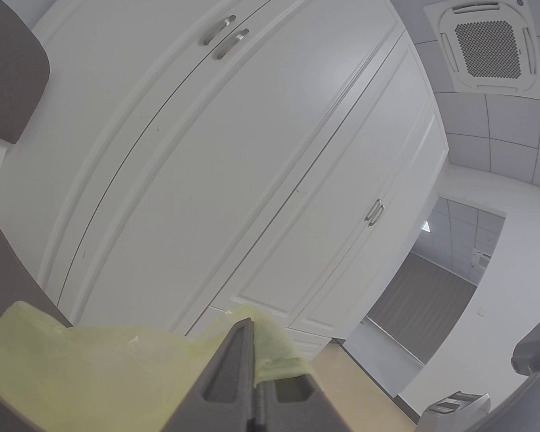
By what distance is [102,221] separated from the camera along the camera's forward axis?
37.8 centimetres

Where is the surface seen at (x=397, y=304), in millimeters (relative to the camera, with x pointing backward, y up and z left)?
(-5344, -2616, -3866)

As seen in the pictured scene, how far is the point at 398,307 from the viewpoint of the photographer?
17.334 ft

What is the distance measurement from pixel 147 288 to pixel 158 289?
1.25 inches

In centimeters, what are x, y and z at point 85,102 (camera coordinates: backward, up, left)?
(-28.9, 23.5, 37.1)

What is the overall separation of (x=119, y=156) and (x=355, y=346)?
132.59 inches

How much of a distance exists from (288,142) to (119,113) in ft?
1.349

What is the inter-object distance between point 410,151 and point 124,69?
1.055 metres

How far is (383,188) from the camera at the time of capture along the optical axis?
0.783 meters

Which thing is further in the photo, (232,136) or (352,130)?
(352,130)

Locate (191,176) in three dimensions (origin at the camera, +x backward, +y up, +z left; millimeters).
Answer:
(-447, 91, 179)

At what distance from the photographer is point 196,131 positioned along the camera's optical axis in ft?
1.377

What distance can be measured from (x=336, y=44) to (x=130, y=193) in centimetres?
70.2

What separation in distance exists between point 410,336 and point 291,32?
23.013 ft

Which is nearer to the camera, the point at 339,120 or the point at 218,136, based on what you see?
the point at 218,136

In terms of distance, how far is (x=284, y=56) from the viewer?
447 mm

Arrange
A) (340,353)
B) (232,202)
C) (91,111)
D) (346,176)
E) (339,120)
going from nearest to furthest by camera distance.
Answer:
(91,111), (232,202), (339,120), (346,176), (340,353)

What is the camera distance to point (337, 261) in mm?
792

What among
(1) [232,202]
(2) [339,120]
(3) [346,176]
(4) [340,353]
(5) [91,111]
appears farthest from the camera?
(4) [340,353]

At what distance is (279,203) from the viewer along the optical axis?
57.8cm

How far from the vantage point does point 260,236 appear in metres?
0.586

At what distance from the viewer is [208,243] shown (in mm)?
520
